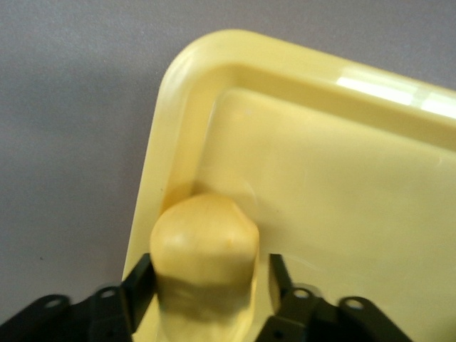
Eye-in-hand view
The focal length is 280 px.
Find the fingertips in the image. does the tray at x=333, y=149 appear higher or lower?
higher
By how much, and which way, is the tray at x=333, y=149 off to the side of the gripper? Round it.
7 cm to the right
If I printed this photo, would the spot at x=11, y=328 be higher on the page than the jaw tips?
no
